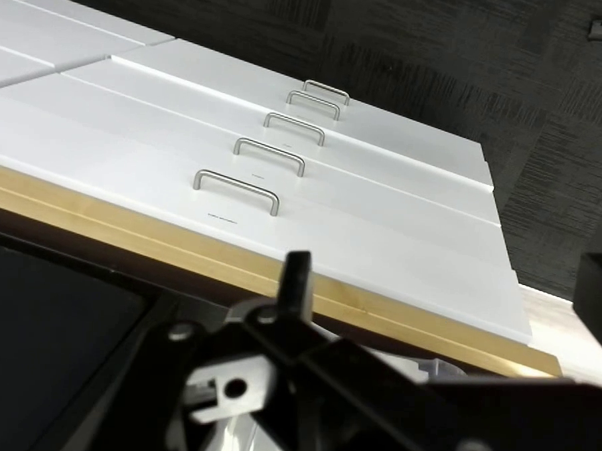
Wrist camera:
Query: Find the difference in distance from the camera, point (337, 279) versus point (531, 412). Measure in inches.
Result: by 18.3 inches
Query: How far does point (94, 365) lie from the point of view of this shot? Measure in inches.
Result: 17.1 inches.
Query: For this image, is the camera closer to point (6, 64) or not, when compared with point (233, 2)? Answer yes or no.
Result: yes
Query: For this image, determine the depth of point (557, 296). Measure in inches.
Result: Roughly 56.3 inches from the viewpoint.
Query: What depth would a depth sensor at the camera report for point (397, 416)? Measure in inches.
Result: Point (397, 416) sits about 3.0 inches away.
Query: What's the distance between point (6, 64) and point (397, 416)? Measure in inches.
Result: roughly 36.0 inches
